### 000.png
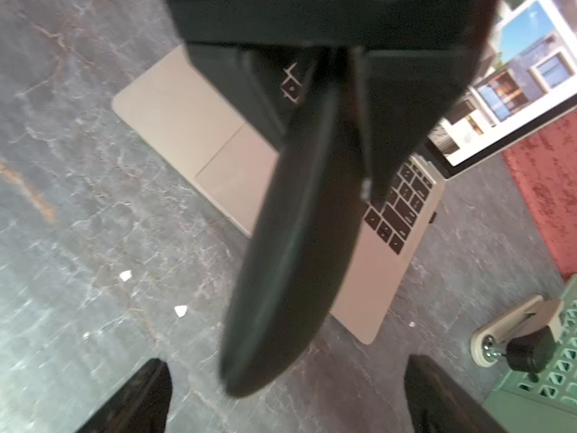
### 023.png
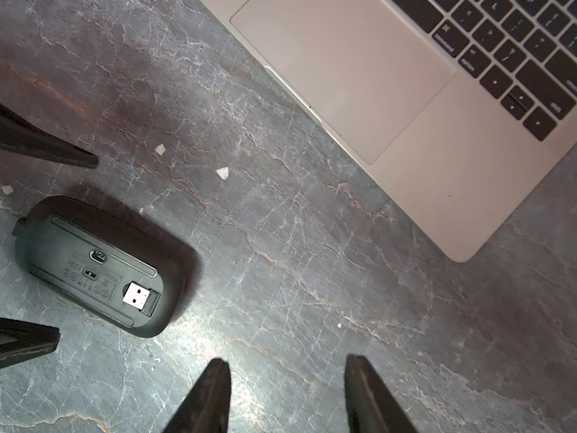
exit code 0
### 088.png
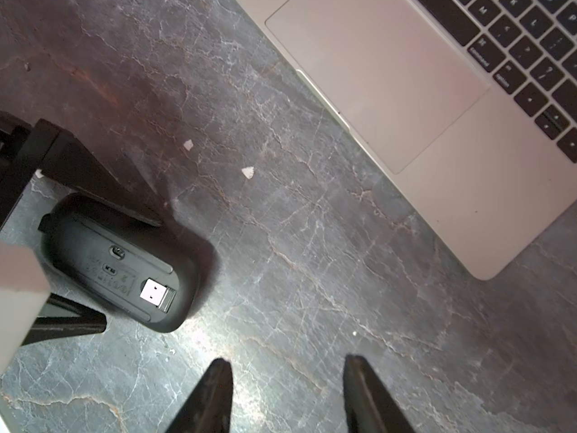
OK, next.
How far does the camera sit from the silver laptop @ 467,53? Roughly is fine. 207 mm.
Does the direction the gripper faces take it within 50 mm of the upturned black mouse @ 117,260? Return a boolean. False
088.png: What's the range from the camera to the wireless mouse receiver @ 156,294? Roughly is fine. 191 mm.
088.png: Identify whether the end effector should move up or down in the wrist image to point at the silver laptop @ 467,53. Up.
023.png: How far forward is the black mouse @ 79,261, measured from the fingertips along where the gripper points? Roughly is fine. 91 mm.
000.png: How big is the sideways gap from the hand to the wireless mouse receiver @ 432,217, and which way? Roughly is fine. Right: 173 mm.
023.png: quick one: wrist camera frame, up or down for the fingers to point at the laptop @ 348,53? Up.
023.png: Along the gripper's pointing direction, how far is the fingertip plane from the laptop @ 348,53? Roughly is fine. 169 mm.
